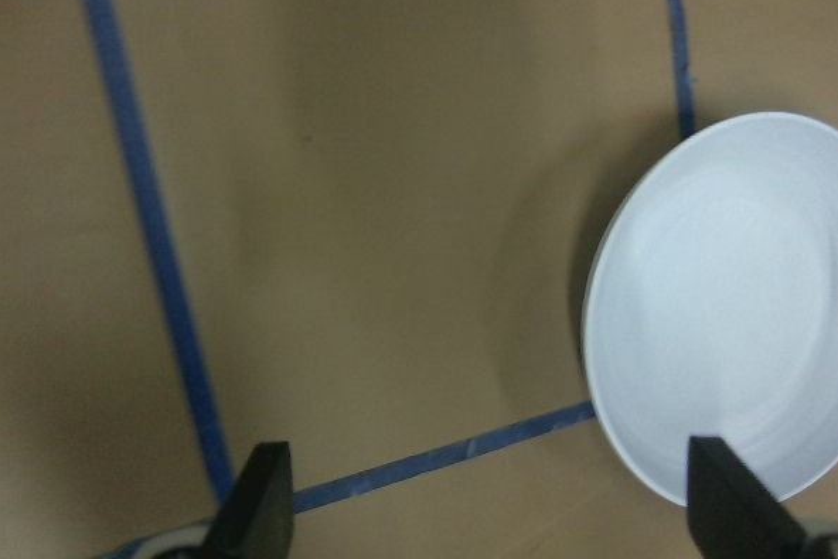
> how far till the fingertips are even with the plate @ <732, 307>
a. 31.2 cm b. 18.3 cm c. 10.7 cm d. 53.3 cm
b
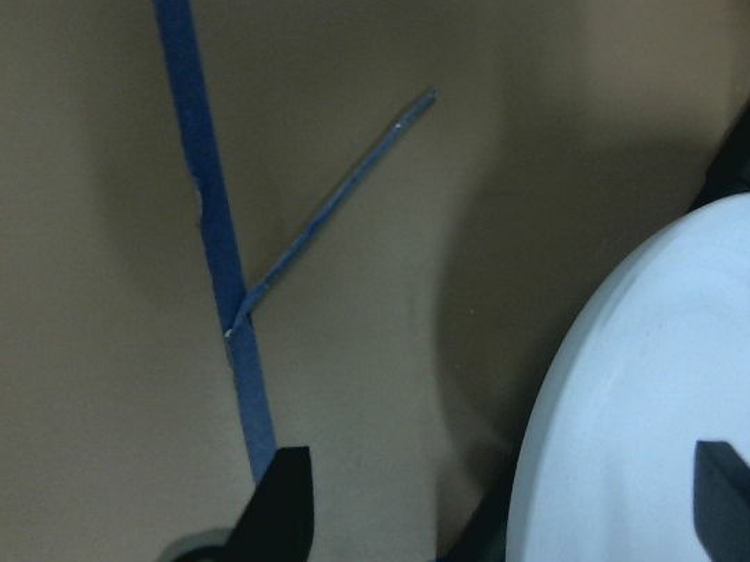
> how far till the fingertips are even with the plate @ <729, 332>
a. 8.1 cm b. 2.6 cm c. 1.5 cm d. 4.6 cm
a
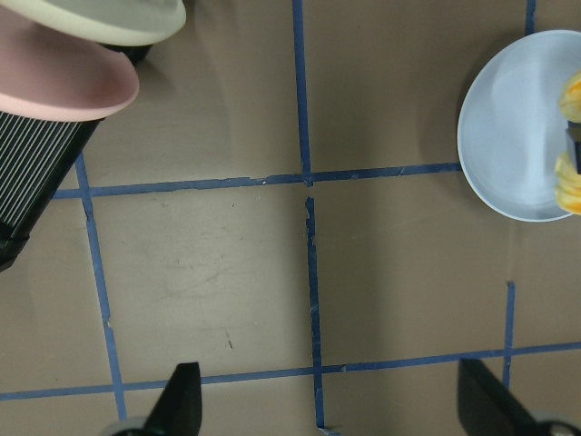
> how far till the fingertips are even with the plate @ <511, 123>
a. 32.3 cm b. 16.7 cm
a
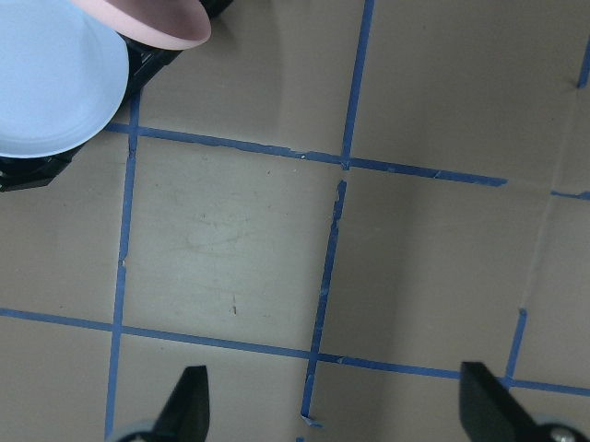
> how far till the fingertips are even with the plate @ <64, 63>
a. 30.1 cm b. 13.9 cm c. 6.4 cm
a
